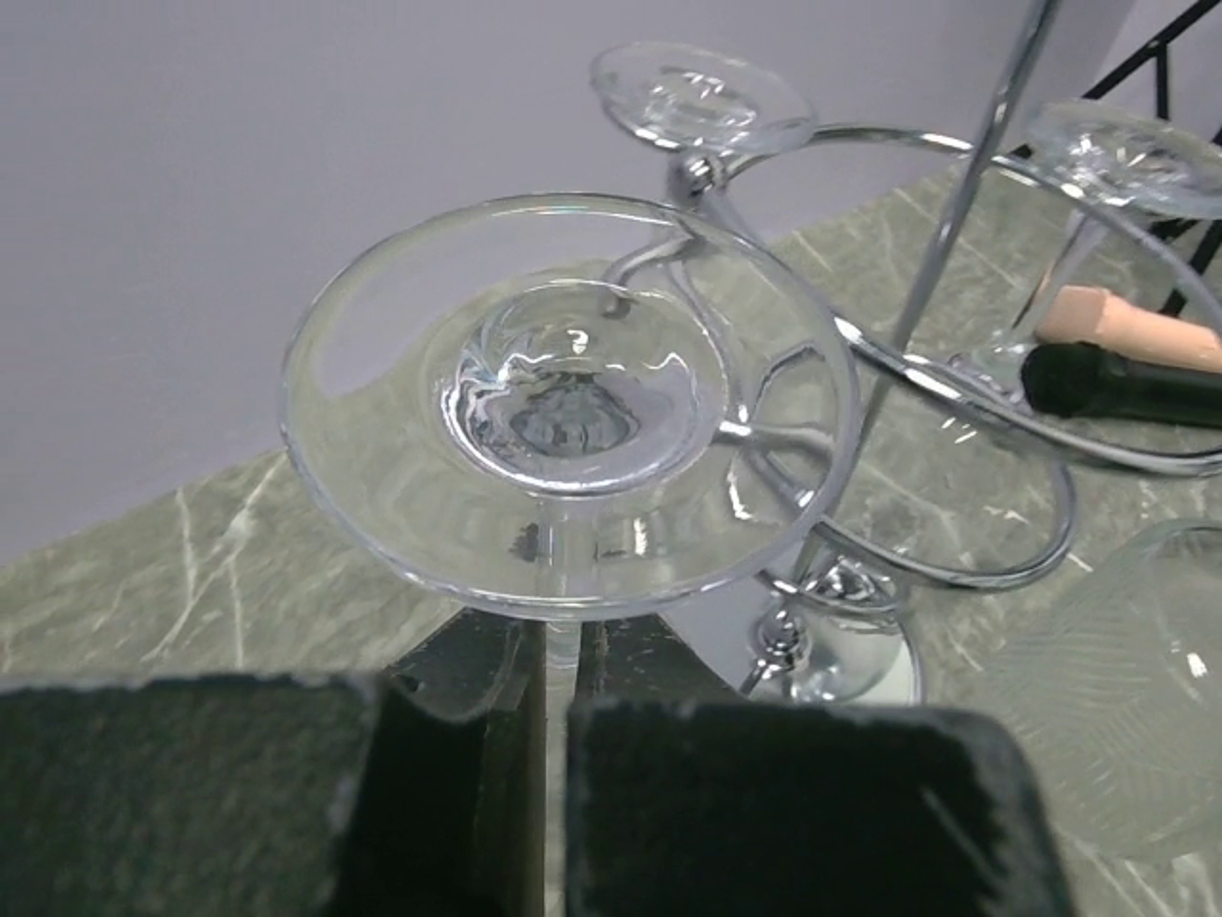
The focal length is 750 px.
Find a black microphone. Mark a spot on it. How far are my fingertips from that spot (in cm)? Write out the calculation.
Where the fingertips would meet: pixel (578, 552), depth ≈ 14.9 cm
Black microphone: pixel (1072, 381), depth ≈ 48.3 cm
Ahead = object depth − fingertip depth = 48.3 − 14.9 = 33.4 cm
Right of the fingertips ≈ 30.8 cm
Down from the fingertips ≈ -7.1 cm
Straight-line distance = √(ahead² + right² + down²) = √(33.4² + 30.8² + (-7.1)²) = 46.0 cm
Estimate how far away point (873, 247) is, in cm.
64.1
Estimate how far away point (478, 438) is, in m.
0.128
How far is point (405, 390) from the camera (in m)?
0.128
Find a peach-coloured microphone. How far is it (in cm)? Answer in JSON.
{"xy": [1089, 314], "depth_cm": 53.0}
